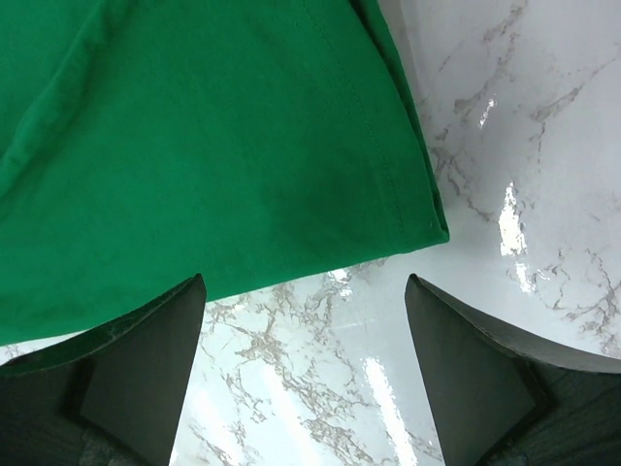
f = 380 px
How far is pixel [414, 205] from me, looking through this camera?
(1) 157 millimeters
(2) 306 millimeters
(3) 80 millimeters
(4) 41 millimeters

1

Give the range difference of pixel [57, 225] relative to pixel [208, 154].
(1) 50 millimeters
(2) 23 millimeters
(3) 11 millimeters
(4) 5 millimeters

1

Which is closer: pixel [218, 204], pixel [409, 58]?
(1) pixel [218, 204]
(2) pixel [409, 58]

2

